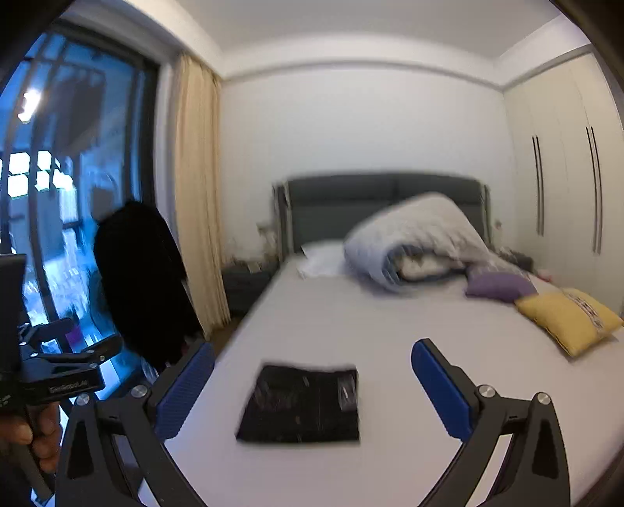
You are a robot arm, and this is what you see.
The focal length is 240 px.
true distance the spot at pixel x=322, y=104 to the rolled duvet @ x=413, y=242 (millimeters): 1569
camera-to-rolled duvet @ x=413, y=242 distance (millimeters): 1091
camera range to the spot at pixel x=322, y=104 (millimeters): 1806
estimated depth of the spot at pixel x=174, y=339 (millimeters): 1103
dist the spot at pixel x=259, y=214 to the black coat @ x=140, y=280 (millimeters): 1351
